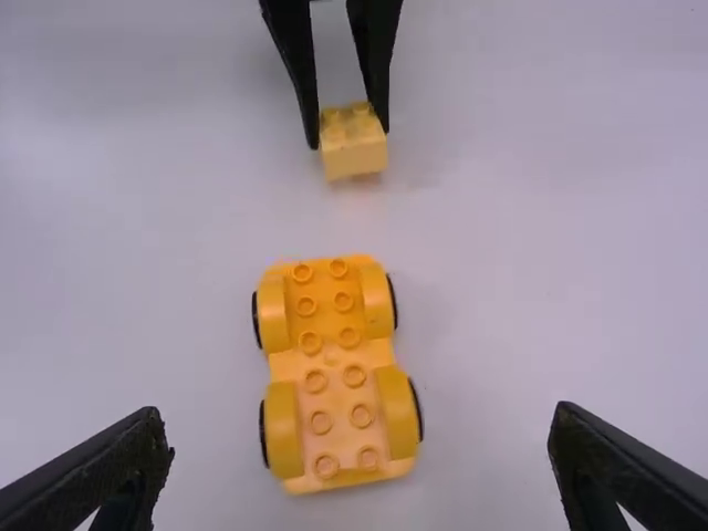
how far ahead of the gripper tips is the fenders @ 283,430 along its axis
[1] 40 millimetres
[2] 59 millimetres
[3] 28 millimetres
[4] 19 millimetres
[1]
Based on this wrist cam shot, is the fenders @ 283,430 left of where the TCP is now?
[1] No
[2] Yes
[2]
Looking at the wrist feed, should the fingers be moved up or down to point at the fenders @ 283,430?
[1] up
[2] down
[2]
